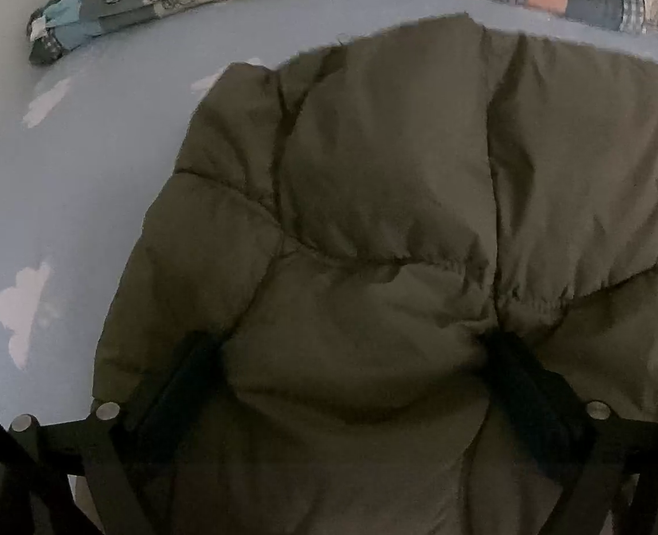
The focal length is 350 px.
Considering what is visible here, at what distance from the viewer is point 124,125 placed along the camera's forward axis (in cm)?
31.4

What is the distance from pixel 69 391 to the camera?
19.1 cm

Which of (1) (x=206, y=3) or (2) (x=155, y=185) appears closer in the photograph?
(2) (x=155, y=185)

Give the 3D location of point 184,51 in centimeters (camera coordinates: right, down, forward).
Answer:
(-19.9, -27.9, 37.7)

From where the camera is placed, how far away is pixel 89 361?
7.87 inches

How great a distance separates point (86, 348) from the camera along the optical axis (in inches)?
8.04

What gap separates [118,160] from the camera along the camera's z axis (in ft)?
0.94

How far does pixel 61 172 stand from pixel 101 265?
0.17 meters

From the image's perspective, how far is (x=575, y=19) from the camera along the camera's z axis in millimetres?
344

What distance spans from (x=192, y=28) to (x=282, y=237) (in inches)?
19.63

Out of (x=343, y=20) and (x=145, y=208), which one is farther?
(x=343, y=20)

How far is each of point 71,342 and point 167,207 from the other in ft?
0.57

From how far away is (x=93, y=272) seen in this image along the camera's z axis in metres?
0.23

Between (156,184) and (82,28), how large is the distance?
559mm

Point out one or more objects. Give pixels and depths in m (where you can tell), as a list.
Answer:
- light blue bed sheet (67, 175): 0.293 m
- olive-green puffer jacket (411, 198)

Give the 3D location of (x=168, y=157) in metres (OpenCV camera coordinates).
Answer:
(-0.142, -0.092, 0.276)

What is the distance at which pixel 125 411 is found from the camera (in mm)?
70

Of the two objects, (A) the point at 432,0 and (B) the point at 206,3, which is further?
(B) the point at 206,3
